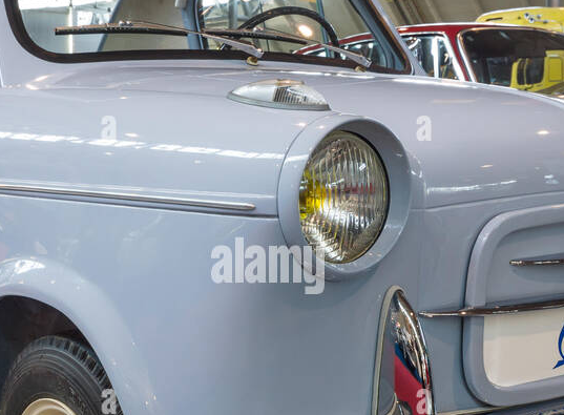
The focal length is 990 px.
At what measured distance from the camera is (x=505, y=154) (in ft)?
6.50

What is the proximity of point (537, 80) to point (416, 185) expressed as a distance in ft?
15.4

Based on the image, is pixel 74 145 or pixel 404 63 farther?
pixel 404 63

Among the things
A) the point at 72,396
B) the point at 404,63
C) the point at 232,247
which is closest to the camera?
the point at 232,247

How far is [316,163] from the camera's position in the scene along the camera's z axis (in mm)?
1664

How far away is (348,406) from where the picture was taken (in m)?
1.72

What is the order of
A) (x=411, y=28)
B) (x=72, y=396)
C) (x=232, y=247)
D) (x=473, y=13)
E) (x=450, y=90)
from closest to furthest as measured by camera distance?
1. (x=232, y=247)
2. (x=72, y=396)
3. (x=450, y=90)
4. (x=411, y=28)
5. (x=473, y=13)

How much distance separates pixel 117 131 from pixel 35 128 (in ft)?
0.91

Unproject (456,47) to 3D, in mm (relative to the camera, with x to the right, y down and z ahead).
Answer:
(1050, -951, 6109)

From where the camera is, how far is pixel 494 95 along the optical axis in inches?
89.1

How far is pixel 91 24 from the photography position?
8.67ft

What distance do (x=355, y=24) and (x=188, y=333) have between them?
199cm

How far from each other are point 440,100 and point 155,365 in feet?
2.89

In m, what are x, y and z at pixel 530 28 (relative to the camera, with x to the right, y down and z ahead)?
(1.58, -1.12, 6.45)

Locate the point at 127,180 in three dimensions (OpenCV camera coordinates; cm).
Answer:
(-28, -5, 182)

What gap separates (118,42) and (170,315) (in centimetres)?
117

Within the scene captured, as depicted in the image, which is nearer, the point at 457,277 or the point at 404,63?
the point at 457,277

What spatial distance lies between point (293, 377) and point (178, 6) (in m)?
1.65

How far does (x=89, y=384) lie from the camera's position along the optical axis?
1849 mm

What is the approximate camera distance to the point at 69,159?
6.50 ft

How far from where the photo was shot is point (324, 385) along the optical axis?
5.56 feet

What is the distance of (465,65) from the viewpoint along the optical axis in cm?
605

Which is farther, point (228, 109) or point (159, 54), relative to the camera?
point (159, 54)
